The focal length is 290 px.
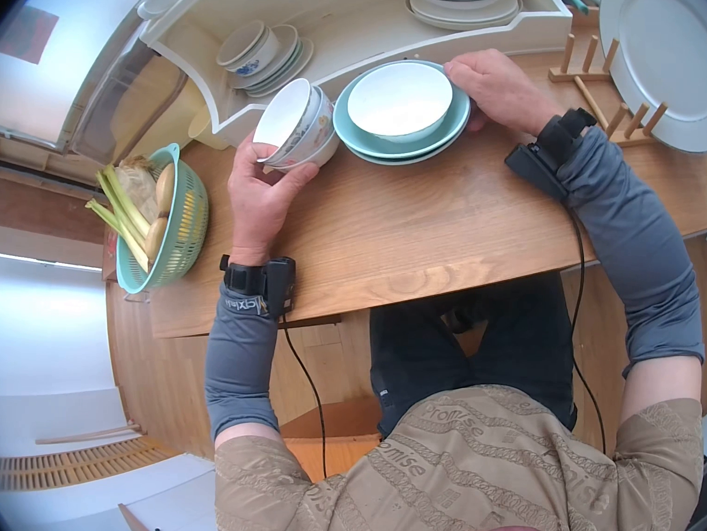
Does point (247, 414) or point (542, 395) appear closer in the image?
point (247, 414)

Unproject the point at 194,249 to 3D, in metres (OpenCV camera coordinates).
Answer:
(-0.264, -0.029, 0.420)

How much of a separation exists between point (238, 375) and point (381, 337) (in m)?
0.31

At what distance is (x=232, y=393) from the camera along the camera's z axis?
0.33 metres

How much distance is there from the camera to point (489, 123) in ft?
0.92

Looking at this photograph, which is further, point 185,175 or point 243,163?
point 185,175

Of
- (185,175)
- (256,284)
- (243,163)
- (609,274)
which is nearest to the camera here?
(609,274)

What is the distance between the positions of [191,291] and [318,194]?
1.015 feet

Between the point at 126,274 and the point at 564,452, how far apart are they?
71.2 cm

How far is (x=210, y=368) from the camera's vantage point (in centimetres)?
33.5

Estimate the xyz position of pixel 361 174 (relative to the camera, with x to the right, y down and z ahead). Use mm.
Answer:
(9, -114, 345)

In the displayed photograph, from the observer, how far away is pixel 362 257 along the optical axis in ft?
1.09

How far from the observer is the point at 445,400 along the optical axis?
0.40m

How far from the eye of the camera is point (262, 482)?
213 millimetres

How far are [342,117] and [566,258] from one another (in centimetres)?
28.3

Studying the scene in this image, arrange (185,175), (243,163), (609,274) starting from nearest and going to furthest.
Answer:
1. (609,274)
2. (243,163)
3. (185,175)

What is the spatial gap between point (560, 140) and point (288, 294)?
0.33 meters

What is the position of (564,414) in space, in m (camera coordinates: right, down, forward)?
(0.422, 0.299, 0.399)

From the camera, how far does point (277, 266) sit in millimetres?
324

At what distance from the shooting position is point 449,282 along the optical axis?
0.29m

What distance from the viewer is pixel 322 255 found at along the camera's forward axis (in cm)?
35.4

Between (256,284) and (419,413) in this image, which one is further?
(419,413)

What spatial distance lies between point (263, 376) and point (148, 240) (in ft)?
0.92
